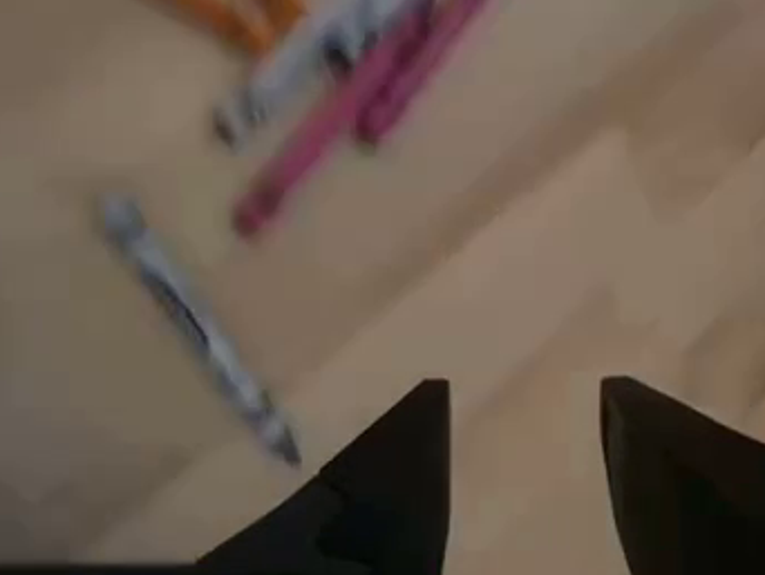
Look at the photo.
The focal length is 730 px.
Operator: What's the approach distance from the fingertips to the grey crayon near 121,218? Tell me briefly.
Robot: Still 8.5 centimeters.
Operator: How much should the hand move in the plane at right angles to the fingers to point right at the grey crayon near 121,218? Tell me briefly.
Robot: About 10.1 centimeters to the left and 0.6 centimeters up.
